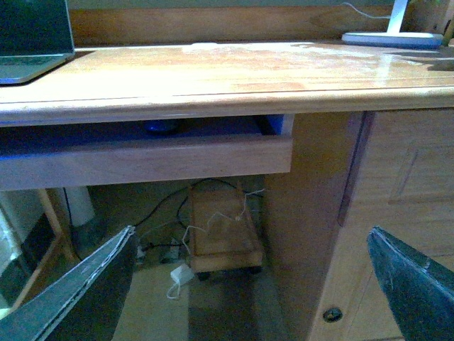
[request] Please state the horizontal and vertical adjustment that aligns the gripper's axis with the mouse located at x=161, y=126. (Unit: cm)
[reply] You'd move 9.1 cm left and 5.5 cm down.
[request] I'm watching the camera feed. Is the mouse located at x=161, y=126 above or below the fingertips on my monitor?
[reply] The mouse located at x=161, y=126 appears above the fingertips in the photo.
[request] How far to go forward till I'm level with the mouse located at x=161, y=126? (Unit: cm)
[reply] Still 25.7 cm.
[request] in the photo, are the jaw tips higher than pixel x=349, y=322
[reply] Yes.
